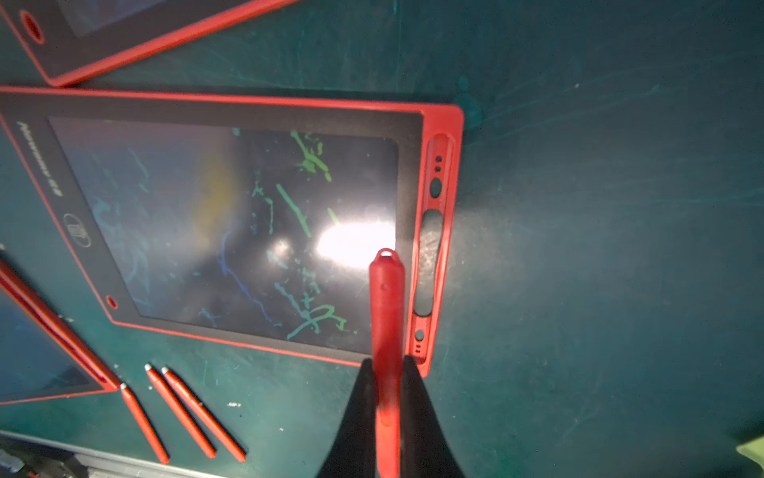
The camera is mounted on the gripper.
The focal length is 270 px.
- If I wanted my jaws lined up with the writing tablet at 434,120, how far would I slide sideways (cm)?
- 1.9 cm right, approximately.
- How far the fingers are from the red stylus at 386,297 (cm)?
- Distance is 3.3 cm.
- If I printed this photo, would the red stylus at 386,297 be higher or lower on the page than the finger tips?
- In the photo, the red stylus at 386,297 appears higher than the finger tips.
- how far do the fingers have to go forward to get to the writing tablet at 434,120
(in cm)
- Something like 4.7 cm.
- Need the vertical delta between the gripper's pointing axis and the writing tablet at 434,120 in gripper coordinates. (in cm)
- I'd say 7.5 cm up.
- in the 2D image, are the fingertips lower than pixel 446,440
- No.
